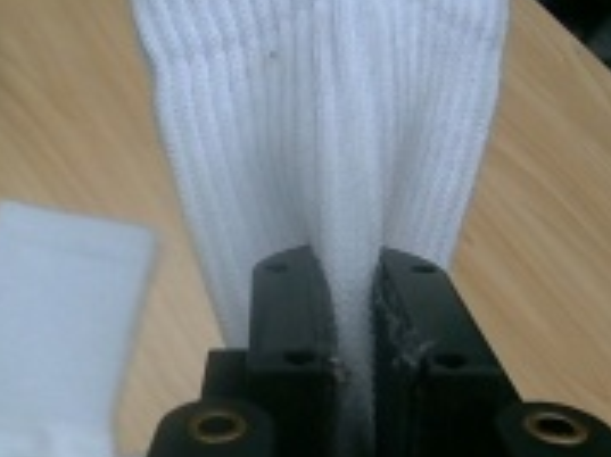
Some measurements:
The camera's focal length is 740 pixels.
I'd like the distance from the camera to the white sock at column 325, row 90.
[a] 27 millimetres
[b] 106 millimetres
[c] 53 millimetres
[d] 13 millimetres
[b]
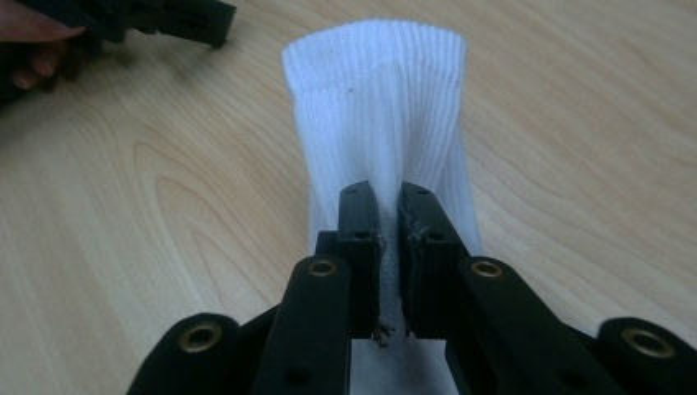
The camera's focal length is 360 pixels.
I'd like the distance from the camera to the spot at column 456, row 83.
[a] 241 millimetres
[b] 116 millimetres
[c] 1038 millimetres
[d] 500 millimetres
[b]
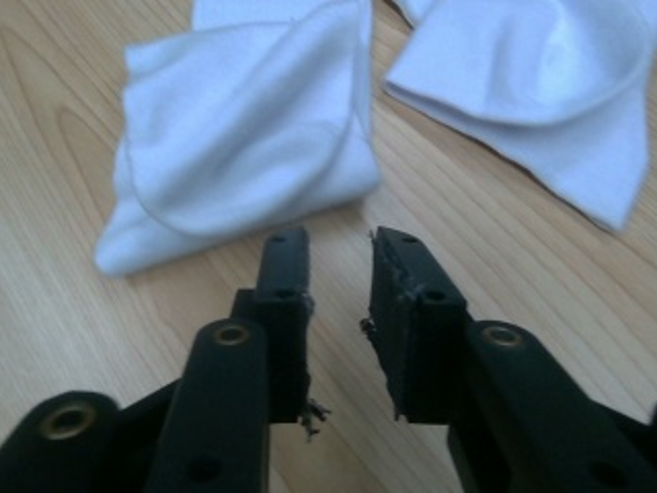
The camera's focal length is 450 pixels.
I'd like the distance from the camera to the crumpled white cloths at column 251, row 124.
[a] 240 millimetres
[b] 128 millimetres
[b]
